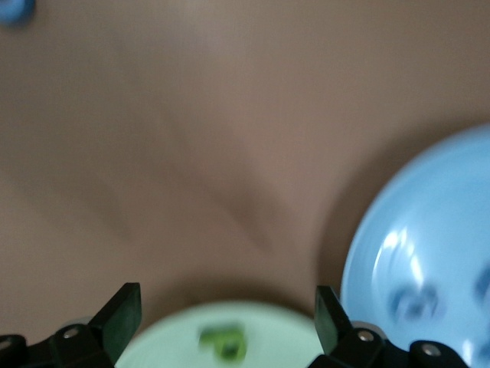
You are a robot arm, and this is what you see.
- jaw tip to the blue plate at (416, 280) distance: 13 cm.
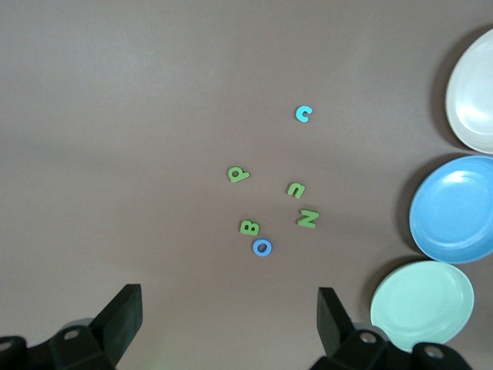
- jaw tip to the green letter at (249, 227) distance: 36 cm.
